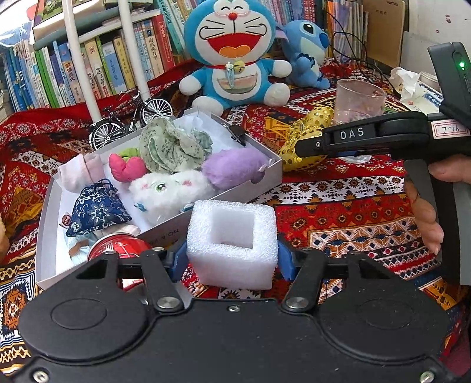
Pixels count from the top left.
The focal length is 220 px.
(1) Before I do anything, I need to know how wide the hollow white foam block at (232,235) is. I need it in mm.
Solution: It's about 53 mm across.
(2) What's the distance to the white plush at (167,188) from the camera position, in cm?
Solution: It's about 20.2 cm away.
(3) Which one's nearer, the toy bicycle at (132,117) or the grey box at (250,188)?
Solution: Going with the grey box.
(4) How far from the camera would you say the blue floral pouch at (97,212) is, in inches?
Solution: The camera is 7.9 in from the blue floral pouch at (97,212).
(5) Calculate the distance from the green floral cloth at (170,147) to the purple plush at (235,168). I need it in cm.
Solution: About 8.8 cm apart.
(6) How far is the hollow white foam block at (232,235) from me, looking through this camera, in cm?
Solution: The hollow white foam block at (232,235) sits about 13.6 cm away.
